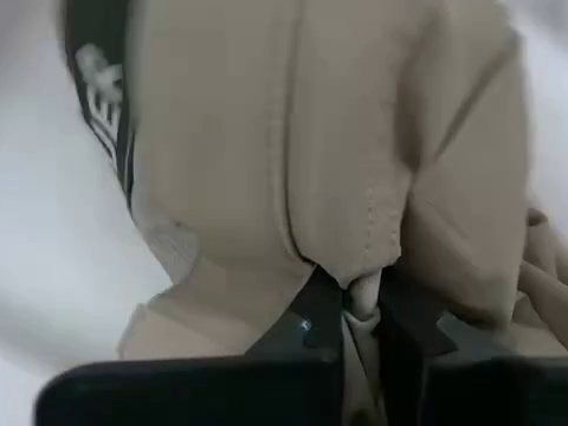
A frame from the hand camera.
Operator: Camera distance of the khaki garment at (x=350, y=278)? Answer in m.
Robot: The depth is 0.079 metres.
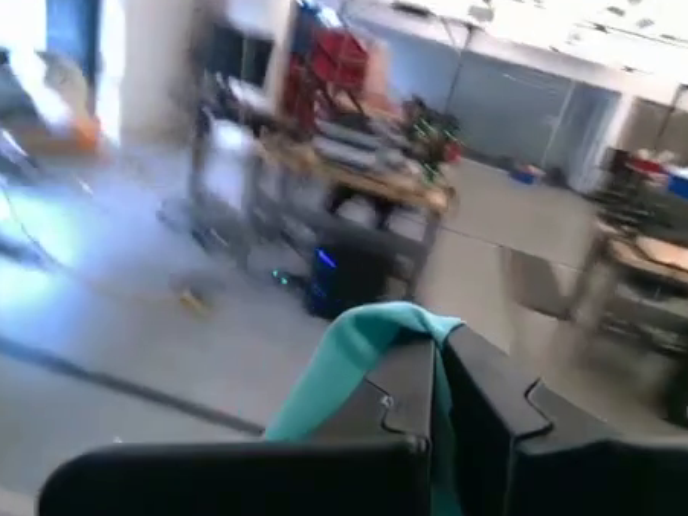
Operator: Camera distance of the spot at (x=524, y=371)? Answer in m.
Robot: The depth is 0.076 metres.
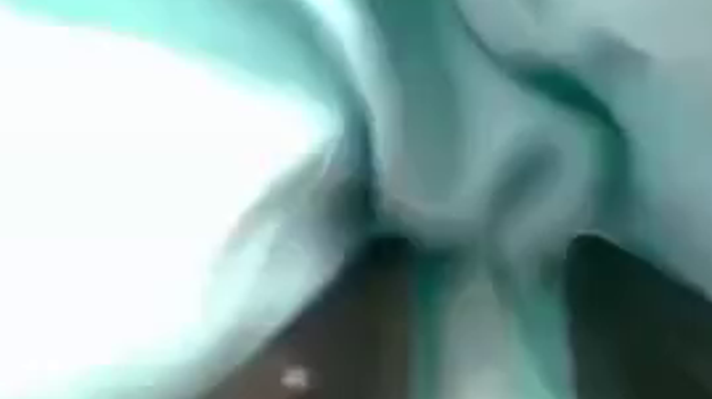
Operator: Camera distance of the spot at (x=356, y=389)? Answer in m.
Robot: The depth is 0.069 metres.
